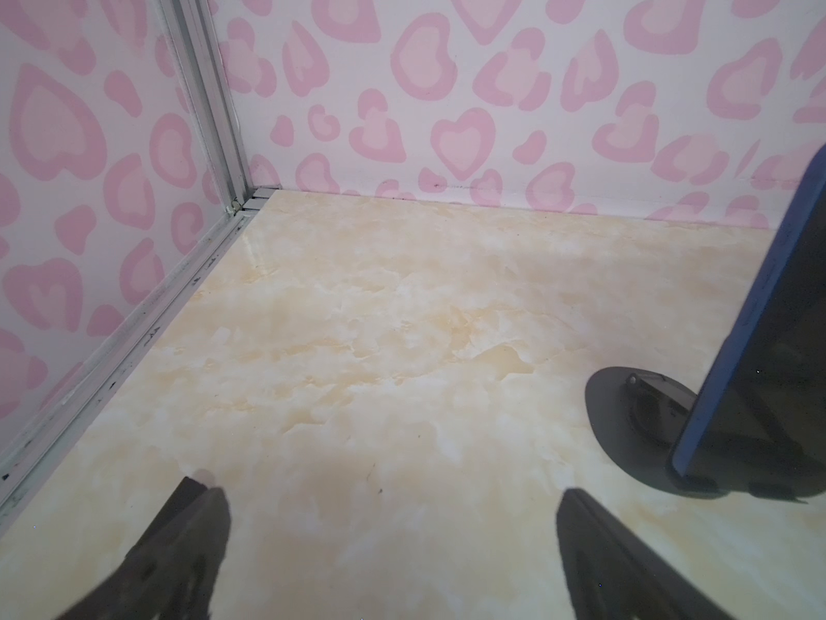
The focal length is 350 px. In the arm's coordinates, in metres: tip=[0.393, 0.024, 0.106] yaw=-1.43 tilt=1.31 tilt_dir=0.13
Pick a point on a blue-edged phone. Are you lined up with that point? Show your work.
Blue-edged phone: pixel (803, 382)
Spot straight below the gripper: (386, 598)
Gap right in the image ≈ 0.174 m
Gap up in the image ≈ 0.049 m
Image right, in the arm's axes = (cos(yaw), sin(yaw)) = (cos(-1.43), sin(-1.43)) = (0.140, -0.990)
Image up, in the arm's axes = (-sin(yaw), cos(yaw)) = (0.990, 0.140)
Move = gap right × image right + gap up × image up = 0.174 × (0.140, -0.990) + 0.049 × (0.990, 0.140) = (0.073, -0.165) m
New position = tip + move = (0.393, 0.024) + (0.073, -0.165) = (0.466, -0.141) m
Distance to move = √(0.073² + (-0.165)²) = 0.180 m
Lined up (within 0.02 m)? 0.180 ≥ 0.02, so no
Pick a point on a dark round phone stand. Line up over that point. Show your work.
Dark round phone stand: pixel (637, 403)
Spot straight below the gripper: (386, 598)
Gap right in the image ≈ 0.161 m
Gap up in the image ≈ 0.088 m
Image right, in the arm's axes = (cos(yaw), sin(yaw)) = (cos(-1.43), sin(-1.43)) = (0.140, -0.990)
Image up, in the arm's axes = (-sin(yaw), cos(yaw)) = (0.990, 0.140)
Move = gap right × image right + gap up × image up = 0.161 × (0.140, -0.990) + 0.088 × (0.990, 0.140) = (0.110, -0.147) m
New position = tip + move = (0.393, 0.024) + (0.110, -0.147) = (0.503, -0.123) m
Distance to move = √(0.110² + (-0.147)²) = 0.184 m
Lined up to begin with (within 0.02 m)? 0.184 ≥ 0.02, so no
